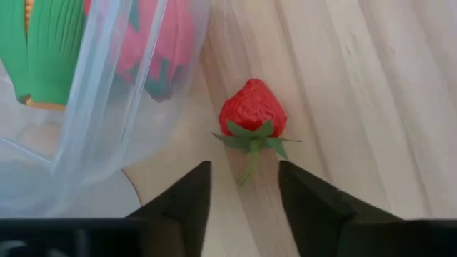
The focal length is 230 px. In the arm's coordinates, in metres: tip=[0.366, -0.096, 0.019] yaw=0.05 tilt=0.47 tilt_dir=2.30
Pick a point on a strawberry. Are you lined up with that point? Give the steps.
Strawberry: pixel (253, 116)
Spot straight below the gripper: (258, 161)
Offset right in the picture ≈ 0.003 m
Offset up in the picture ≈ 0.024 m
Picture right, in the arm's axes = (cos(yaw), sin(yaw)) = (cos(0.05), sin(0.05)) = (0.999, 0.050)
Picture up, in the arm's axes = (-sin(yaw), cos(yaw)) = (-0.050, 0.999)
Move = offset right · picture right + offset up · picture up = 0.003 · (0.999, 0.050) + 0.024 · (-0.050, 0.999) = (0.002, 0.024) m
Target = tip + move = (0.366, -0.096) + (0.002, 0.024) = (0.368, -0.072) m
Length of the move = √(0.002² + 0.024²) = 0.024 m
Lined up (within 0.02 m)? 0.024 ≥ 0.02, so no
